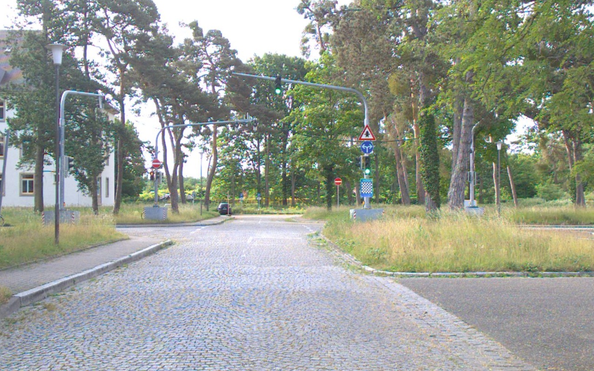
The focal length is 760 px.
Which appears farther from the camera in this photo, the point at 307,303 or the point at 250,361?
the point at 307,303

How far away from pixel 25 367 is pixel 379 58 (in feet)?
95.7

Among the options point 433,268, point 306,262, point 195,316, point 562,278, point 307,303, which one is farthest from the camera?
point 306,262

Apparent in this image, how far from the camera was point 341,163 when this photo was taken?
66329 millimetres

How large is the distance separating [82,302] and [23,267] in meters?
5.25

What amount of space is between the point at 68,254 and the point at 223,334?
41.6 ft

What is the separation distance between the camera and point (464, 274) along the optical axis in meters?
16.2

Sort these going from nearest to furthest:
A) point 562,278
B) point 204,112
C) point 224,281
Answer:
point 224,281 → point 562,278 → point 204,112

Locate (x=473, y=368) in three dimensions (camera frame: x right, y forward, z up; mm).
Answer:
(1684, 7195, -1669)

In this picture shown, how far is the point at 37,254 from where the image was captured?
60.1 ft

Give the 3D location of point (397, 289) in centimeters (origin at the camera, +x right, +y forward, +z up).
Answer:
(184, 1377, -182)

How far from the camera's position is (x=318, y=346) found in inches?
314

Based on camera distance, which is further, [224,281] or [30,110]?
[30,110]

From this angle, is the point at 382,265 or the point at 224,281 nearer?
the point at 224,281

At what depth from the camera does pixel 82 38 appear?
175ft

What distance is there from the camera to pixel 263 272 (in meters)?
16.0

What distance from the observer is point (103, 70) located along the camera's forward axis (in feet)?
172

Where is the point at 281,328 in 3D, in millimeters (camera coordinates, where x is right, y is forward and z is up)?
(-188, 8974, -1629)

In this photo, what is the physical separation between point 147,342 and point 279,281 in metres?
6.27

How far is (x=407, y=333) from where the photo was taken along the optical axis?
901 centimetres

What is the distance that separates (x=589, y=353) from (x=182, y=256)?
50.9ft

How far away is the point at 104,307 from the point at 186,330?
2.68 meters

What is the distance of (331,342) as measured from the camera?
836 centimetres
